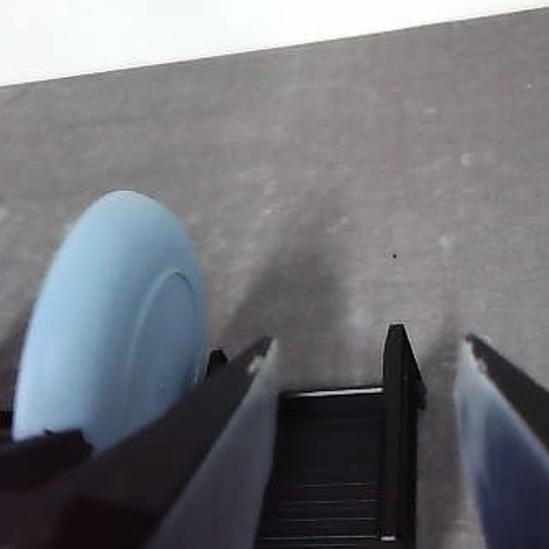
If the gripper were to line up with the blue plate @ column 114, row 352, would it shift left or right?
left

How far should I advance the hand so its fingertips are level with the blue plate @ column 114, row 352 (centimeters)? Digits only.
15.1

